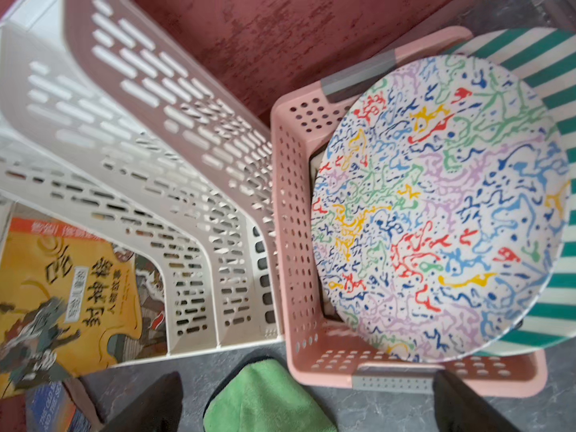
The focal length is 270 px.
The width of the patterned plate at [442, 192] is 9.8 inches.
